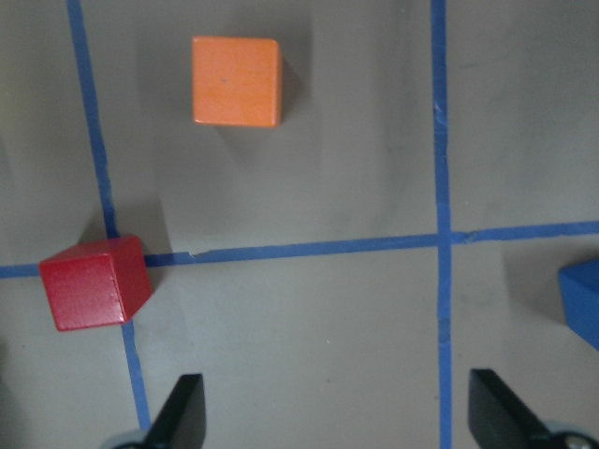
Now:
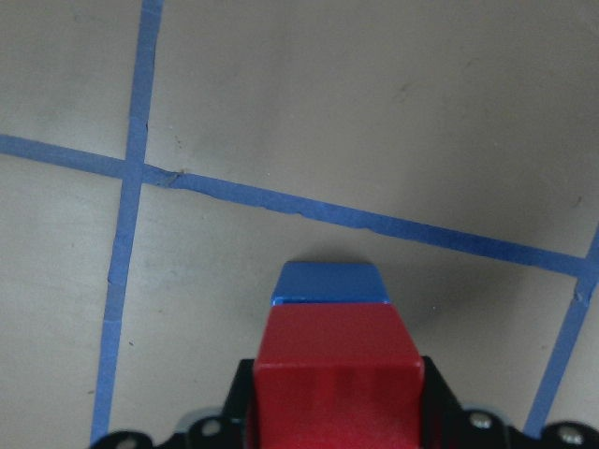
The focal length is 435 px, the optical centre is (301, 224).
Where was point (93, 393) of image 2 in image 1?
[438, 398]
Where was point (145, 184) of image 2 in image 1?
[453, 245]
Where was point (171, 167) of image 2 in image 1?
[470, 229]
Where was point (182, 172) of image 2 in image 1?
[478, 230]
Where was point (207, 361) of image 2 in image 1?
[515, 352]
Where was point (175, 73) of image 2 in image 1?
[463, 168]
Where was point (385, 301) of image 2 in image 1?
out of view
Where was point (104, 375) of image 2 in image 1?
[443, 383]
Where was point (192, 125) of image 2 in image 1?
[480, 198]
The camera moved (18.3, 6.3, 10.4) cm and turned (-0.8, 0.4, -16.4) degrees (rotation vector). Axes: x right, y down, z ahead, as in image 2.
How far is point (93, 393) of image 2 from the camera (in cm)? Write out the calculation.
In image 1: (438, 398)
Lens distortion: small
Without the rotation = (438, 398) rotated by (0.8, -0.4, 16.4) degrees = (381, 422)
Shift in x = 381 - 93 = 288 px
Pixels from centre = 381 - 301 = 80 px
Depth = (focal length × move right - pixels from centre × move ahead) / shift = (435 × 18.3 - 80 × 10.4) / 288 = (7960.5 - 832) / 288 = 7128.5 / 288 = 24.8 cm
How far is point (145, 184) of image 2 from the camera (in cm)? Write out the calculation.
In image 1: (453, 245)
Lens distortion: small
Without the rotation = (453, 245) rotated by (0.8, -0.4, 16.4) degrees = (438, 280)
Shift in x = 438 - 145 = 293 px
Pixels from centre = 438 - 301 = 137 px
Depth = (focal length × move right - pixels from centre × move ahead) / shift = (435 × 18.3 - 137 × 10.4) / 293 = (7960.5 - 1424.8) / 293 = 6535.7 / 293 = 22.3 cm
